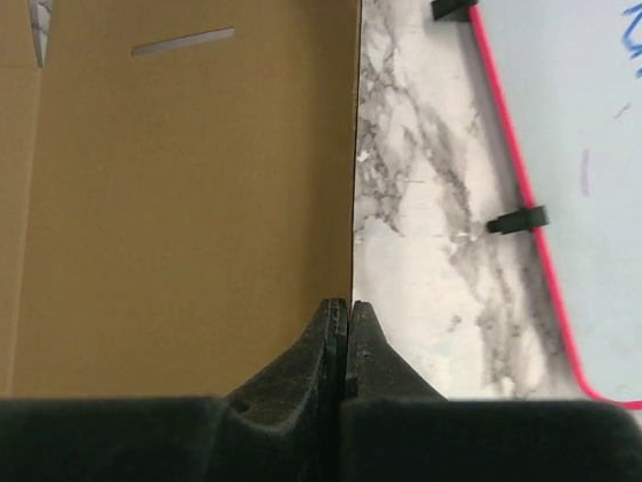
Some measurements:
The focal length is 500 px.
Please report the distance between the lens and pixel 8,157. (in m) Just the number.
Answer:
0.234
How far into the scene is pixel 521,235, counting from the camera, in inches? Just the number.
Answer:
13.7
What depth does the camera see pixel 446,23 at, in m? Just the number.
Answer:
0.349
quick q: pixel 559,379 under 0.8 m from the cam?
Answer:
yes
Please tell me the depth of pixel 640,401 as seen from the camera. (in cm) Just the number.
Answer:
29.2
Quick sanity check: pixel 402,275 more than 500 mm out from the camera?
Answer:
no
